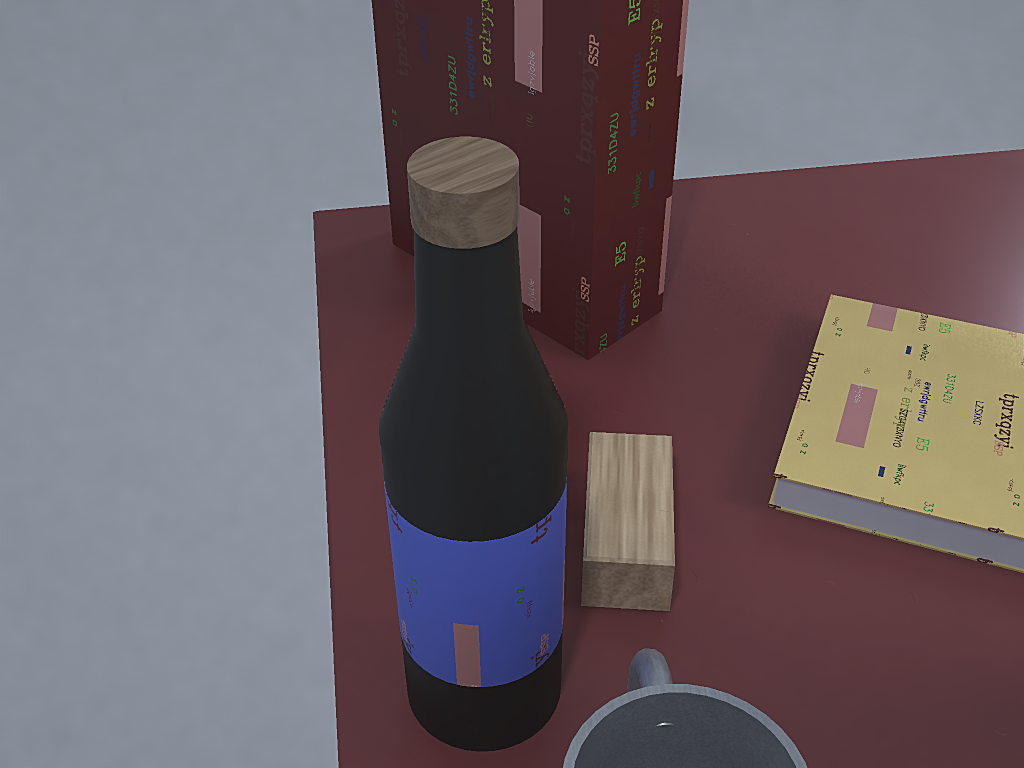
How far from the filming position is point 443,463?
0.36 metres

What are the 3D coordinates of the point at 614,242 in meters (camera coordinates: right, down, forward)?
(0.050, -0.069, 0.592)

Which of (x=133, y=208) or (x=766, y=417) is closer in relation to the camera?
(x=766, y=417)

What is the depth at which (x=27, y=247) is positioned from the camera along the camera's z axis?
83.28 inches

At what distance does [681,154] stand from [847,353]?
70.81 inches

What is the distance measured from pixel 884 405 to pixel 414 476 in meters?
0.29

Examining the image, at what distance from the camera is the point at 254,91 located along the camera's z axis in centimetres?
255.4

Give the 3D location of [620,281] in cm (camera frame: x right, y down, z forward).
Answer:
(5.5, -5.2, 61.2)

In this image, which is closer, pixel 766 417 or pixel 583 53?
pixel 583 53

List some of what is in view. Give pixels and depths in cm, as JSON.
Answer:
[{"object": "block", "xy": [629, 522], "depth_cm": 49.8}]

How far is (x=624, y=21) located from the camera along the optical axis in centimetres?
51.8

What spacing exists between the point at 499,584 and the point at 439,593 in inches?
0.81

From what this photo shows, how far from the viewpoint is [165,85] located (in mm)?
2578

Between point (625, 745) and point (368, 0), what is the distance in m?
2.77

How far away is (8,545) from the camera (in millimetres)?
1586

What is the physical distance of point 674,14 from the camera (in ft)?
1.78

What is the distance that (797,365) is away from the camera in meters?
0.62

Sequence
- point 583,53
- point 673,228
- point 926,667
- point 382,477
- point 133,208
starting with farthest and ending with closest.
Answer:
1. point 133,208
2. point 673,228
3. point 382,477
4. point 583,53
5. point 926,667
